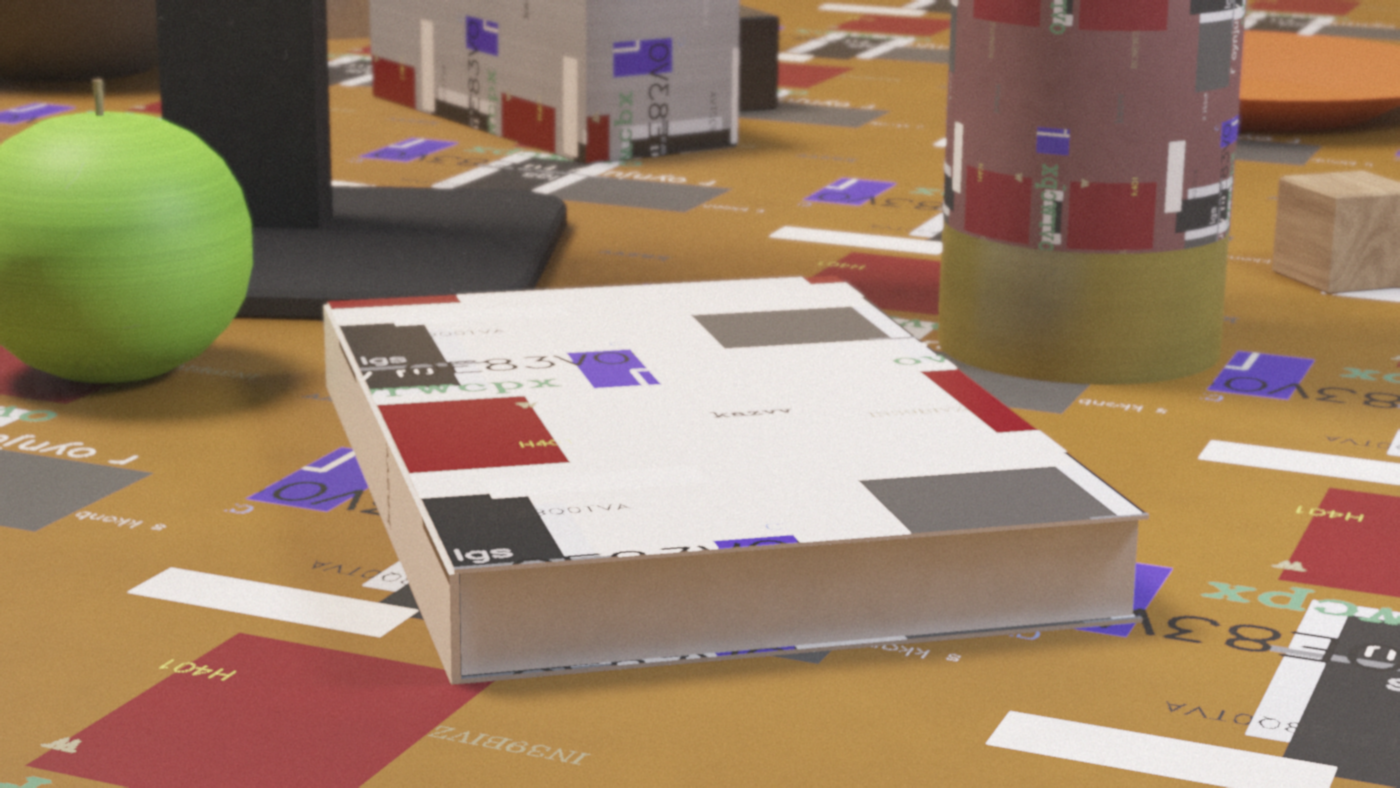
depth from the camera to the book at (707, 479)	0.57 m
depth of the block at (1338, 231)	0.84 m
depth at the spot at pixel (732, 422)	0.61 m
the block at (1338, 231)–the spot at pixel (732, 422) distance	0.32 m
